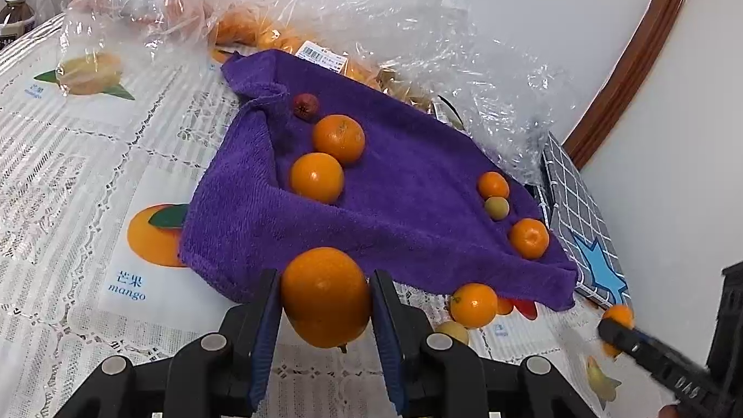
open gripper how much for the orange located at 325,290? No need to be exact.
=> 0.03 m
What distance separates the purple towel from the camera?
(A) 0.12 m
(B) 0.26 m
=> (B)
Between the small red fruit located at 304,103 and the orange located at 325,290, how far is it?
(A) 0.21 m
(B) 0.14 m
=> (A)
